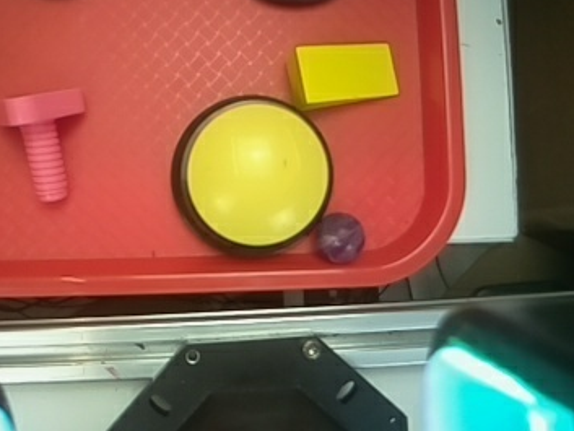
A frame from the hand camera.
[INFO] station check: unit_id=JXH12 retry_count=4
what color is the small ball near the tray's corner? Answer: purple
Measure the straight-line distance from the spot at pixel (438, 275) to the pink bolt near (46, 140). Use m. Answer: 0.230 m
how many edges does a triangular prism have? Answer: 9 edges
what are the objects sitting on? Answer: a red plastic tray
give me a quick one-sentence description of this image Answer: A wrist-camera view of a tray holding a big round button, a toy bolt, a wedge-like block and a small ball, with part of a dark gripper at the bottom.
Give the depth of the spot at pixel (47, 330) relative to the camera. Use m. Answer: 0.268 m
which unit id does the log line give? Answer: JXH12
